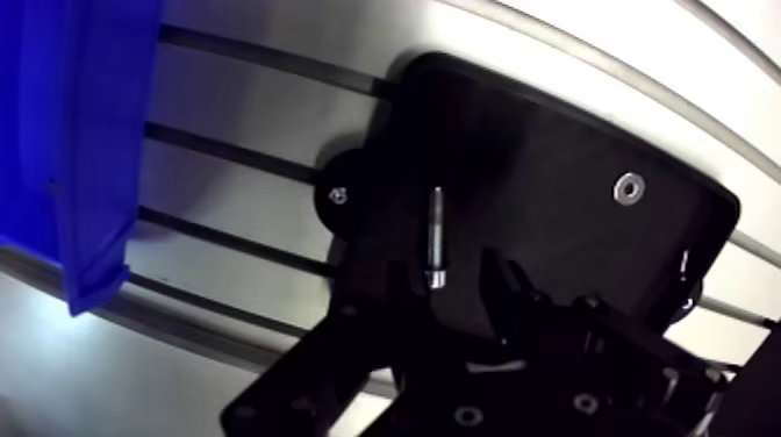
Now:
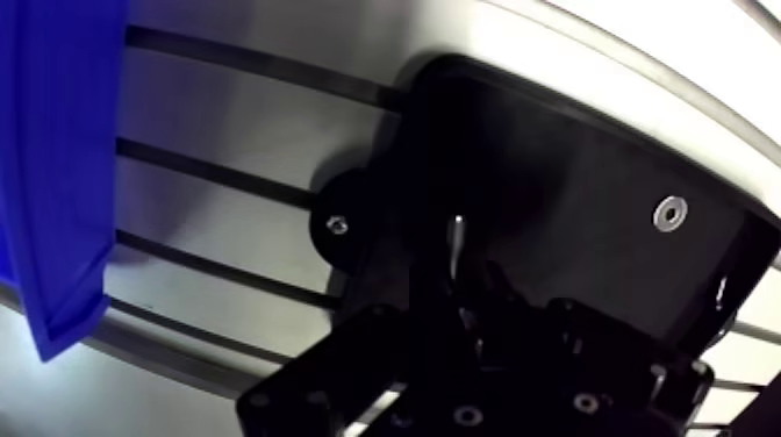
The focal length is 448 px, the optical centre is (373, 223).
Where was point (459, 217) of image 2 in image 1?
[438, 188]
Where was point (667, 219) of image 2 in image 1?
[626, 193]
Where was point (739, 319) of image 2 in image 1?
[707, 294]
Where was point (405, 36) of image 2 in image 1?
[394, 36]
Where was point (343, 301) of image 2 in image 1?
[342, 269]
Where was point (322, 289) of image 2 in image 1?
[323, 258]
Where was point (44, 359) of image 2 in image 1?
[72, 314]
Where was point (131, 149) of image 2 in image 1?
[160, 133]
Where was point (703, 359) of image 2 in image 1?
[676, 334]
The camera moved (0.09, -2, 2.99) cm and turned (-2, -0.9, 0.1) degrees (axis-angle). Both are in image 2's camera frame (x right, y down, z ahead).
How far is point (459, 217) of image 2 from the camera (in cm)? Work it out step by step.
Same point in image 1: (438, 188)
Lens distortion: small
Corrected for the turn = (438, 188) rotated by (2, 0.9, -0.1) degrees = (445, 172)
Shift in y = 172 - 217 = -45 px
Pixels from centre = 172 - 223 = -51 px
Depth = (focal length * move down - pixels from centre * move ahead) / shift = (448 * (-2) - (-51) * 2.99) / (-45) = (-896 - (-152.49)) / (-45) = -743.51 / (-45) = 16.5 cm
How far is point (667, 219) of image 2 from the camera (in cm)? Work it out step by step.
Same point in image 1: (626, 193)
Lens distortion: too large to triangulate
Depth by eye ≈ 16.9 cm
